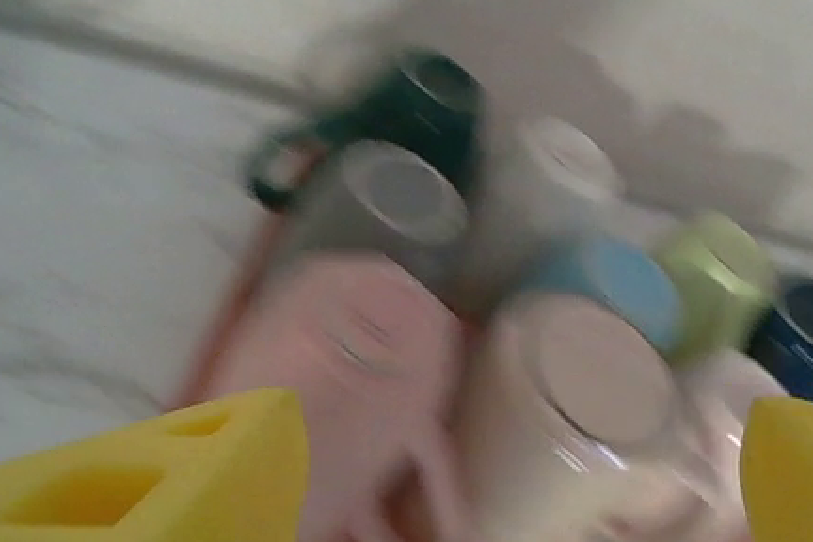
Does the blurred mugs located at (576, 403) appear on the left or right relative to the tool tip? right
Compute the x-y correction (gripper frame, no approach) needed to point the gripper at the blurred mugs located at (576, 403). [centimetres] 1.8 centimetres to the right, 12.2 centimetres down
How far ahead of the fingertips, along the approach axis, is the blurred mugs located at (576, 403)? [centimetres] 12.8 centimetres
